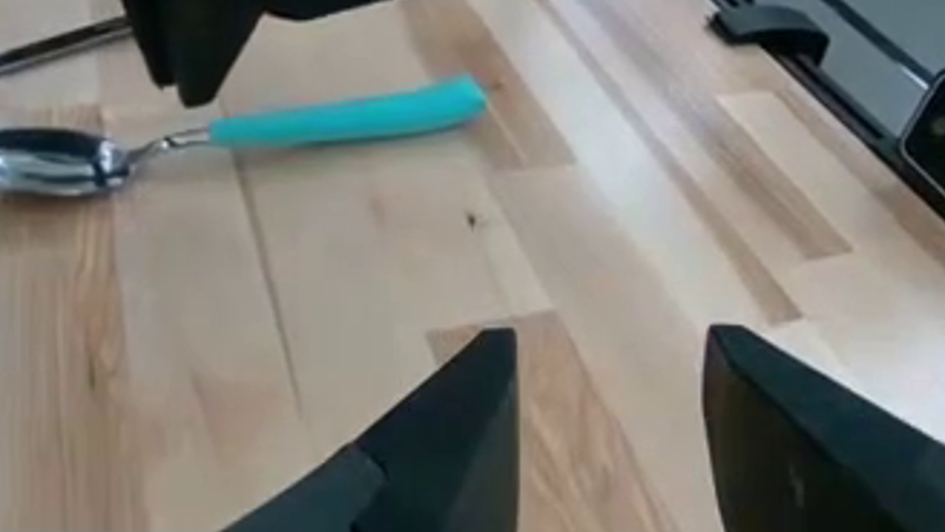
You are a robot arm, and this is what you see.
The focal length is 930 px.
hmm, the spoon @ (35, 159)... left of my hand or right? Answer: left
How far does the hand need to go straight ahead to be even with the spoon? Report lengths in mm. Answer: approximately 200 millimeters
